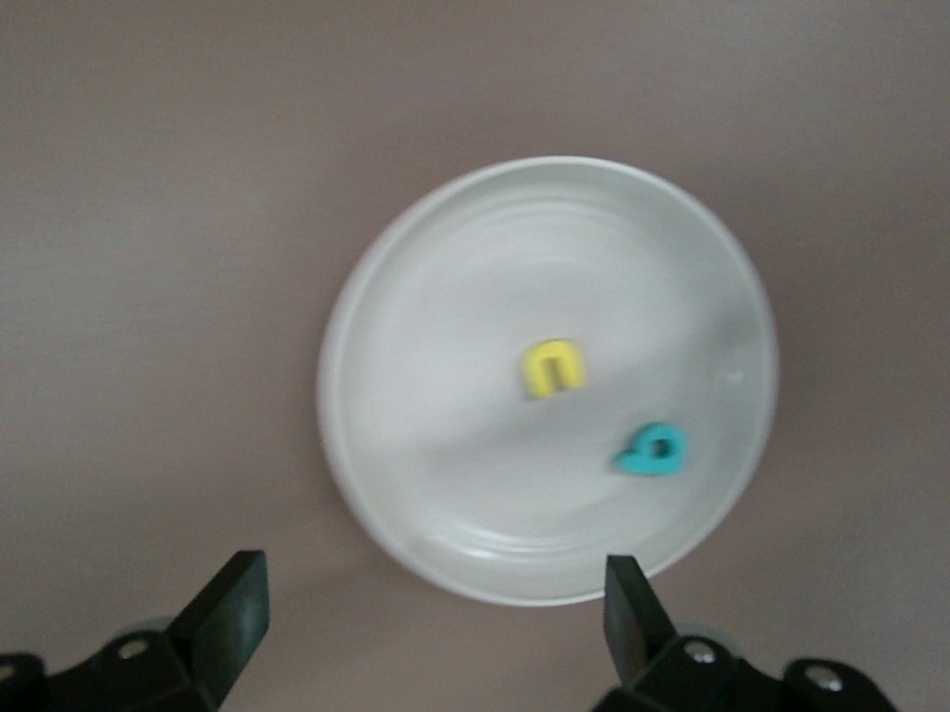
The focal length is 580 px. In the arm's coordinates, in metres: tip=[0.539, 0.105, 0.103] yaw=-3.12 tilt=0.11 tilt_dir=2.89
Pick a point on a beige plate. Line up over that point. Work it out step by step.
Beige plate: at (431, 490)
Going straight down, the gripper lands at: (429, 456)
Offset right in the image ≈ 0.001 m
Offset up in the image ≈ -0.016 m
Image right, in the arm's axes = (cos(yaw), sin(yaw)) = (cos(-3.12), sin(-3.12)) = (-1.000, -0.022)
Image up, in the arm's axes = (-sin(yaw), cos(yaw)) = (0.022, -1.000)
Move = offset right × image right + offset up × image up = 0.001 × (-1.000, -0.022) + (-0.016) × (0.022, -1.000) = (-0.001, 0.016) m
Target = tip + move = (0.539, 0.105) + (-0.001, 0.016) = (0.538, 0.121) m
Length of the move = √((-0.001)² + 0.016²) = 0.016 m
Lined up before moving (within 0.02 m)? 0.016 < 0.02, so yes
